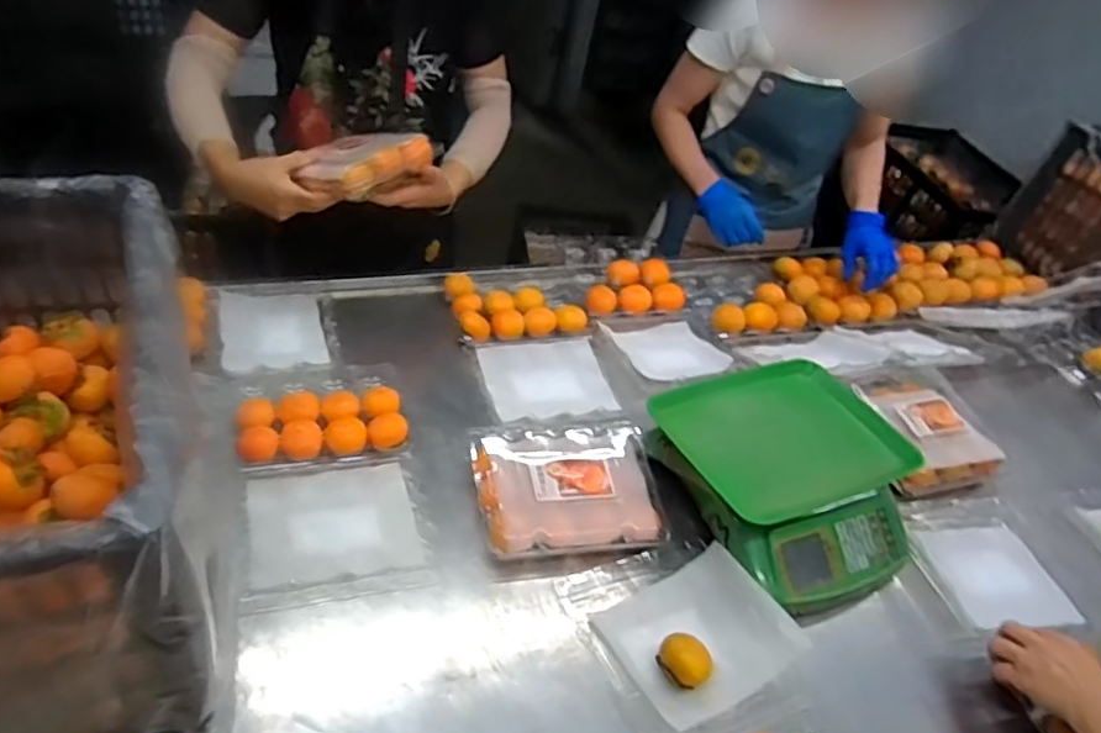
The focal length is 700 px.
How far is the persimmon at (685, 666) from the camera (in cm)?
72.4
